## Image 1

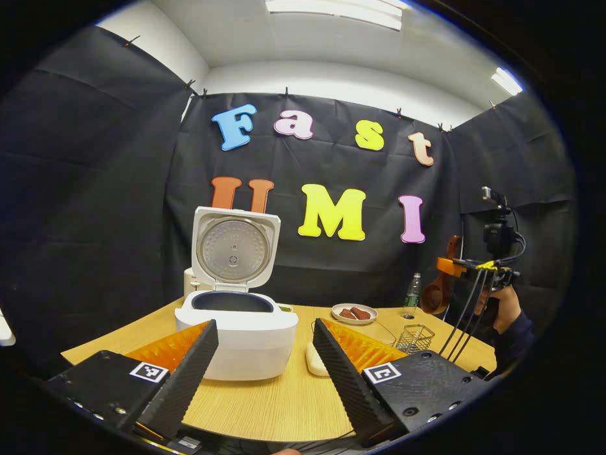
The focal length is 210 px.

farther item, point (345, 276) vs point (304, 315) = Point (345, 276).
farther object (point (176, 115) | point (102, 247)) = Point (176, 115).
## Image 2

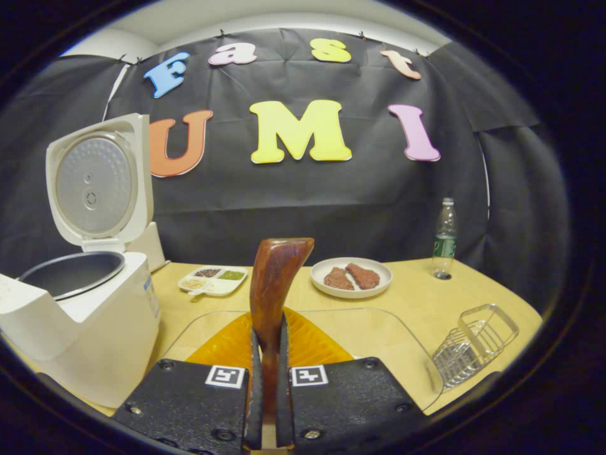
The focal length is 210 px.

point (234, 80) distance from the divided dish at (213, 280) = 87.1 centimeters.
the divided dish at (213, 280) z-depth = 45.6 centimeters.
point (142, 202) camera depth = 21.7 centimeters.
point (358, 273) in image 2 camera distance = 50.0 centimeters.
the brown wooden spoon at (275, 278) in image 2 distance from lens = 9.9 centimeters.
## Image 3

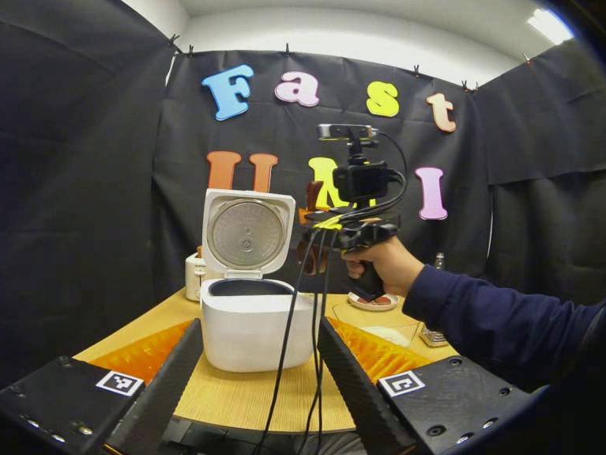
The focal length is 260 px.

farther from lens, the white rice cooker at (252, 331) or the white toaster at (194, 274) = The white toaster.
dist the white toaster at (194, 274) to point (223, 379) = 41.1 centimeters.
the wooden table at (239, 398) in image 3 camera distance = 31.2 centimeters.
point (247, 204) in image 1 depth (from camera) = 92.8 centimeters.
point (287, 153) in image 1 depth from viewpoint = 97.5 centimeters.
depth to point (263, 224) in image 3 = 61.1 centimeters.
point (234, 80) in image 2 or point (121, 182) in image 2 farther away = Point (234, 80) in image 2.
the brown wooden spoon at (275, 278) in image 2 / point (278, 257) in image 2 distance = 1.3 centimeters.
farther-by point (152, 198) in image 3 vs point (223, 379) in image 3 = 55.7 centimeters.
